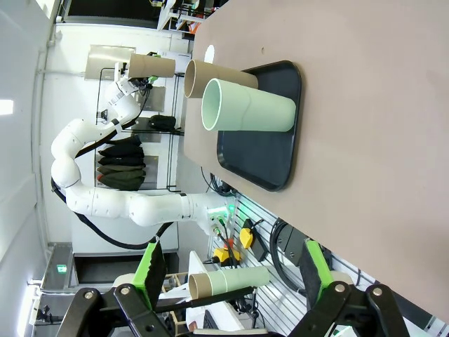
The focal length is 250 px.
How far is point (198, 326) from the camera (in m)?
1.215
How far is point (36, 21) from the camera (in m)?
2.402
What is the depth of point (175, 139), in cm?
433.7
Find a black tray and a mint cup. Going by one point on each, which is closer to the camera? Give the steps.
Black tray: pixel (259, 156), depth ≈ 56.7 cm
Mint cup: pixel (233, 107), depth ≈ 38.2 cm
Compare the depths: 38.2 < 56.7
Closer: mint cup
